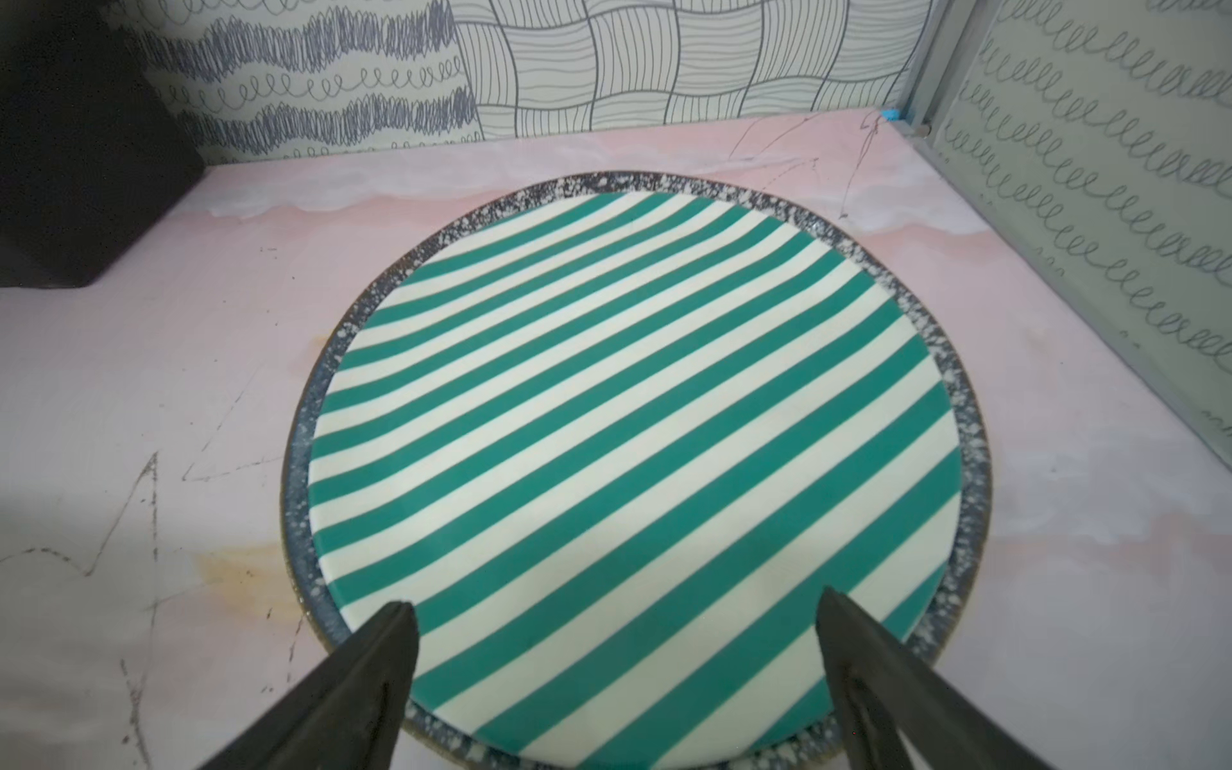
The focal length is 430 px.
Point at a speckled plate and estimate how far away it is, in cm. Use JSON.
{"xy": [639, 421], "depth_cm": 17.7}
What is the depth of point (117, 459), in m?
0.20
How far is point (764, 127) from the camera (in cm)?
34.7
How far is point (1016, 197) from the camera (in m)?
0.33
